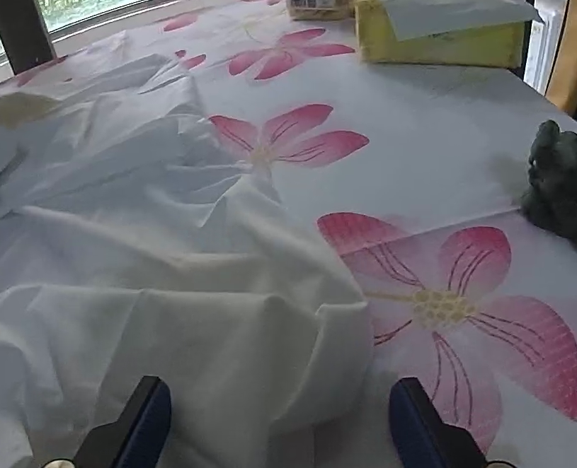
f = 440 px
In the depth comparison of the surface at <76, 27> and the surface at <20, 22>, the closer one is the surface at <20, 22>.
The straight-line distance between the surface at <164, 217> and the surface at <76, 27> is 1949 mm.
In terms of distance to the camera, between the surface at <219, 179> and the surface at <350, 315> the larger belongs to the surface at <219, 179>.
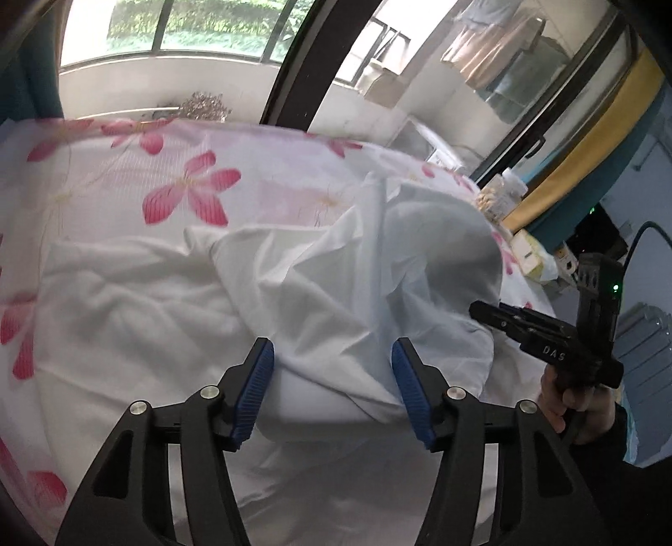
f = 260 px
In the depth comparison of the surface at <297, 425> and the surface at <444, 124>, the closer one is the surface at <297, 425>.
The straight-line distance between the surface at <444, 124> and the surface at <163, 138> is 2376 mm.
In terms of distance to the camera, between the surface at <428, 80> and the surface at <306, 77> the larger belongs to the surface at <428, 80>.
